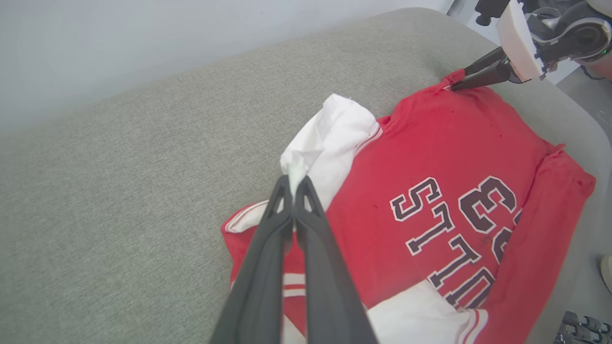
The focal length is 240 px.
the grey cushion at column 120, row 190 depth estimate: 210 mm
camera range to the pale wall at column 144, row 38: 389 mm
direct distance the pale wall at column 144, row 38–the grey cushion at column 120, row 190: 317 mm
